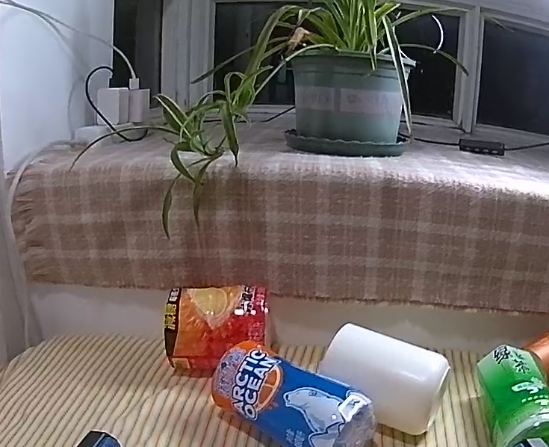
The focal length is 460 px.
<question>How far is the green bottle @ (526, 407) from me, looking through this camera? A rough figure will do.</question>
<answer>12 in</answer>
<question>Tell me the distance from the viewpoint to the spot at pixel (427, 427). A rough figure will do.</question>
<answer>13 in</answer>
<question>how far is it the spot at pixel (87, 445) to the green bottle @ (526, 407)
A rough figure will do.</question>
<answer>13 in</answer>
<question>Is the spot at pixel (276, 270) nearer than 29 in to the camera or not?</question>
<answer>yes</answer>
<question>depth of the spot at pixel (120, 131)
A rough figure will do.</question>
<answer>25 in</answer>
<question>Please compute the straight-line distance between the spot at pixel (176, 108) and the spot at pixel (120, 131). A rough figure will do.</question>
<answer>10 in</answer>
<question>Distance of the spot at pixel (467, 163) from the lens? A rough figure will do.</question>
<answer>21 in</answer>
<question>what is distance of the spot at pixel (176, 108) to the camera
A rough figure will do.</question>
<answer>17 in</answer>
